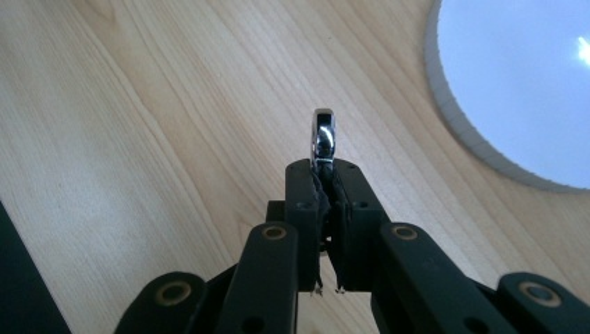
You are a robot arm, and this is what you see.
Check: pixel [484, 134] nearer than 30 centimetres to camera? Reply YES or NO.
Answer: YES
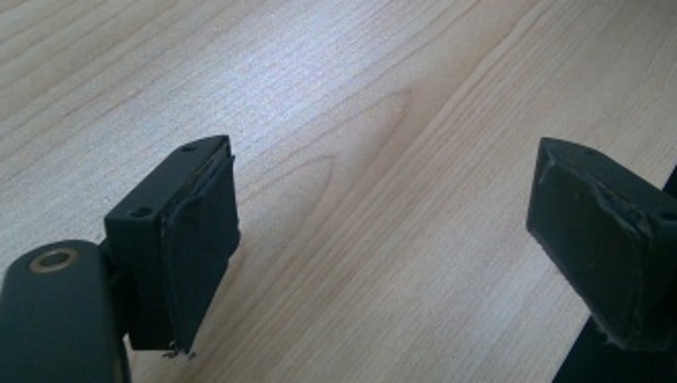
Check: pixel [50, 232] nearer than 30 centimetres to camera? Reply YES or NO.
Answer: YES
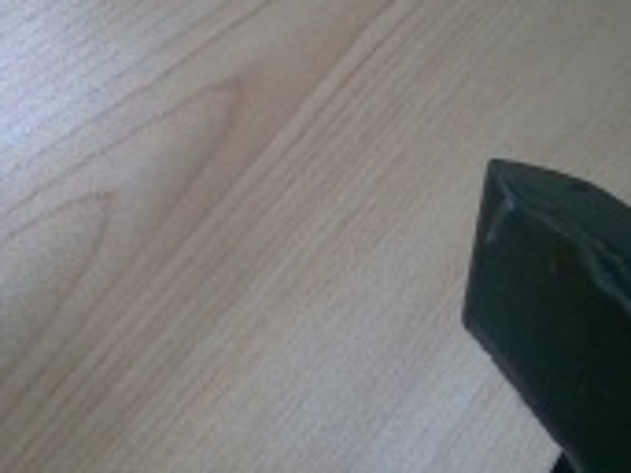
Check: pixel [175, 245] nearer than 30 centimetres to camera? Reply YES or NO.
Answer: YES
